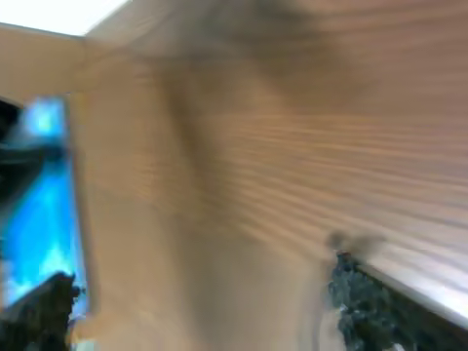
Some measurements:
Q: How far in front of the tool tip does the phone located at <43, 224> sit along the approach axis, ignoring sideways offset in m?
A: approximately 0.115 m
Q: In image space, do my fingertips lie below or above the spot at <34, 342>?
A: above
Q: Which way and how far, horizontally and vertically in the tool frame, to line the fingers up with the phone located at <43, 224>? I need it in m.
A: 0.106 m to the left, 0.054 m down
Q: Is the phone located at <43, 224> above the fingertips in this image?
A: yes
